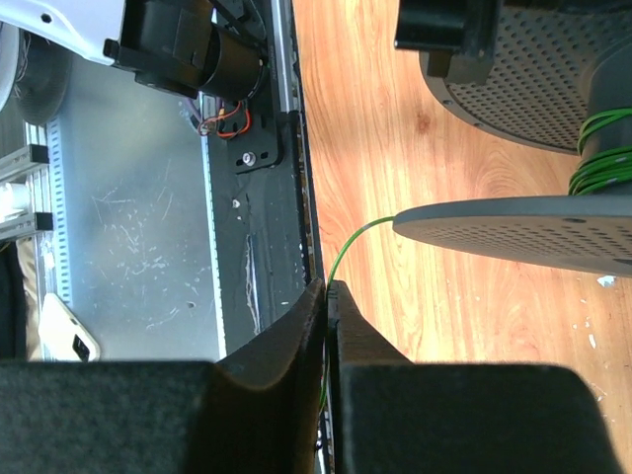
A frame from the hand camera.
From the camera, how far is point x=501, y=353?
(a) 21.3 centimeters
(b) 43.2 centimeters
(c) 30.4 centimeters
(d) 15.0 centimeters
=> c
Of point x=98, y=167 and point x=31, y=126, which sits deeper in the scene?
(a) point x=31, y=126
(b) point x=98, y=167
=> a
Give the 3D distance separating point x=136, y=117 and point x=264, y=310.
(a) 32.5 centimeters
(b) 10.0 centimeters
(c) 18.0 centimeters
(d) 5.5 centimeters
=> a
For this photo, is point x=136, y=117 or point x=264, y=310 closer to the camera?
(a) point x=136, y=117
(b) point x=264, y=310
=> b
